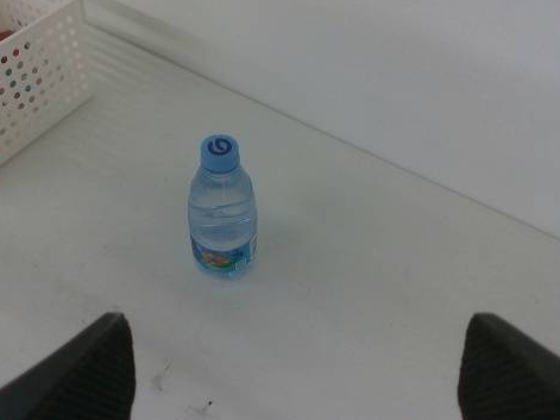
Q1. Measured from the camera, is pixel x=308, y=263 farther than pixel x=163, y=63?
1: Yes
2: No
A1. 2

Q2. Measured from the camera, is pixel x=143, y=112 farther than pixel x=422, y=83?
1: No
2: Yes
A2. 2

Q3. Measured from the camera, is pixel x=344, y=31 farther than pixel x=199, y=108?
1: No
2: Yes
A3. 1

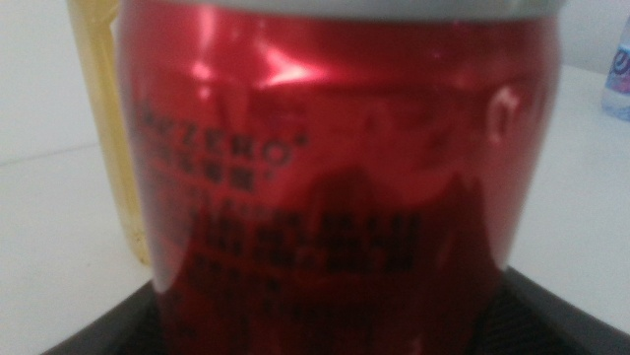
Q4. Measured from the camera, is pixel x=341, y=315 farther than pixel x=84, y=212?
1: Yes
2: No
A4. 2

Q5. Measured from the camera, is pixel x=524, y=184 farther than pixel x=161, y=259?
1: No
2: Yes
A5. 2

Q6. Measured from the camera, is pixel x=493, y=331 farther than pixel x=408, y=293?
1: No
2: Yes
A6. 1

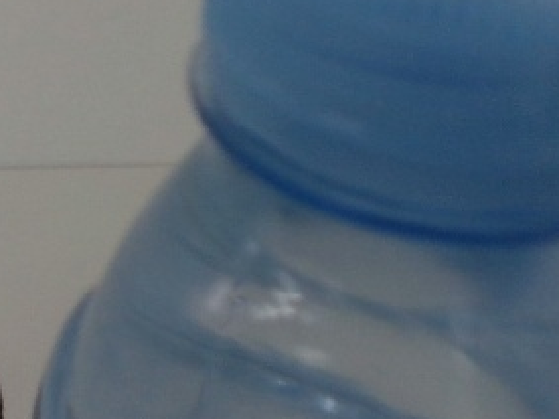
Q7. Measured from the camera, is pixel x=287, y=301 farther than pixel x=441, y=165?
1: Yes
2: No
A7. 2

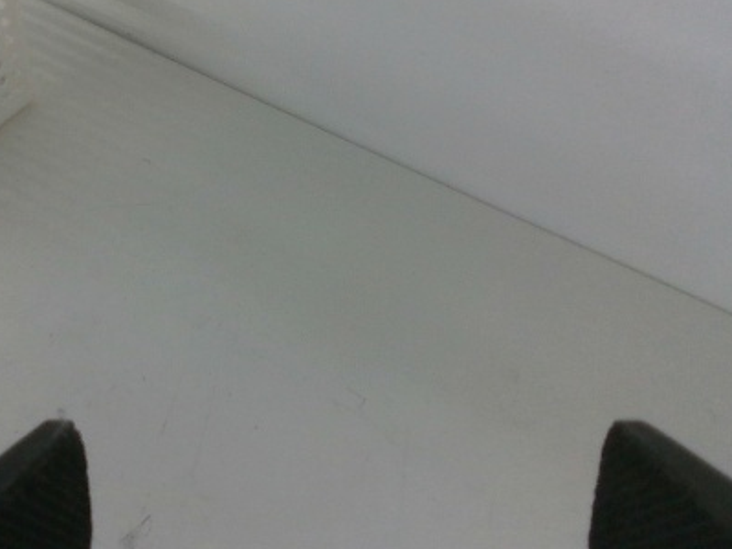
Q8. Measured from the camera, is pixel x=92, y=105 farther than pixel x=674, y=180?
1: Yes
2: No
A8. 1

